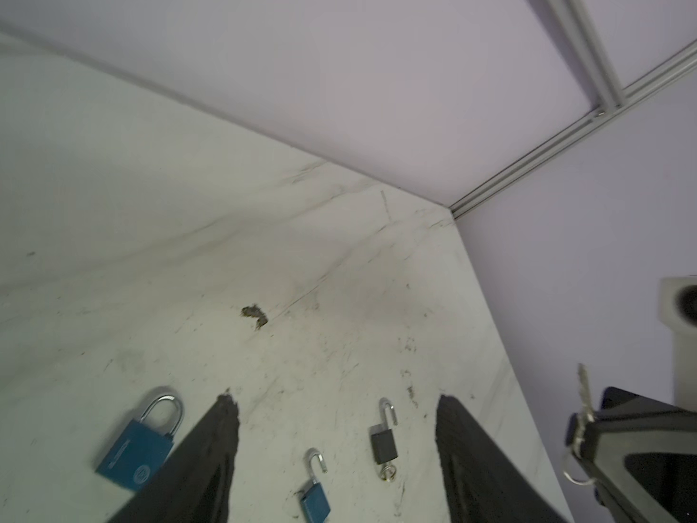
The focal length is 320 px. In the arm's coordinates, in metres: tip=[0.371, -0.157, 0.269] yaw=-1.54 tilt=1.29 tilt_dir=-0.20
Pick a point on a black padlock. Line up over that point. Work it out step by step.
Black padlock: at (383, 438)
Going straight down, the gripper lands at: (128, 501)
Gap right in the image ≈ 0.248 m
Gap up in the image ≈ 0.064 m
Image right, in the arm's axes = (cos(yaw), sin(yaw)) = (cos(-1.54), sin(-1.54)) = (0.031, -1.000)
Image up, in the arm's axes = (-sin(yaw), cos(yaw)) = (1.000, 0.031)
Move = gap right × image right + gap up × image up = 0.248 × (0.031, -1.000) + 0.064 × (1.000, 0.031) = (0.072, -0.246) m
Goal = tip + move = (0.371, -0.157) + (0.072, -0.246) = (0.443, -0.403) m
Length of the move = √(0.072² + (-0.246)²) = 0.256 m
Lined up before the move (within 0.02 m)? 0.256 ≥ 0.02, so no
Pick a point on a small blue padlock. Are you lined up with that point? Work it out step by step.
Small blue padlock: at (313, 488)
Going straight down, the gripper lands at: (128, 501)
Gap right in the image ≈ 0.156 m
Gap up in the image ≈ 0.015 m
Image right, in the arm's axes = (cos(yaw), sin(yaw)) = (cos(-1.54), sin(-1.54)) = (0.031, -1.000)
Image up, in the arm's axes = (-sin(yaw), cos(yaw)) = (1.000, 0.031)
Move = gap right × image right + gap up × image up = 0.156 × (0.031, -1.000) + 0.015 × (1.000, 0.031) = (0.020, -0.156) m
Goal = tip + move = (0.371, -0.157) + (0.020, -0.156) = (0.391, -0.313) m
Length of the move = √(0.020² + (-0.156)²) = 0.157 m
Lined up (within 0.02 m)? 0.157 ≥ 0.02, so no
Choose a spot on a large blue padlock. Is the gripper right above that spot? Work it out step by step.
Large blue padlock: at (137, 446)
Going straight down, the gripper lands at: (128, 501)
Gap right in the image ≈ -0.009 m (measured parallel to the ground, though from here the point appears right of the landing spot)
Gap up in the image ≈ 0.029 m
Image right, in the arm's axes = (cos(yaw), sin(yaw)) = (cos(-1.54), sin(-1.54)) = (0.031, -1.000)
Image up, in the arm's axes = (-sin(yaw), cos(yaw)) = (1.000, 0.031)
Move = gap right × image right + gap up × image up = -0.009 × (0.031, -1.000) + 0.029 × (1.000, 0.031) = (0.029, 0.010) m
Goal = tip + move = (0.371, -0.157) + (0.029, 0.010) = (0.400, -0.147) m
Length of the move = √(0.029² + 0.010²) = 0.031 m
Lined up (within 0.02 m)? 0.031 ≥ 0.02, so no
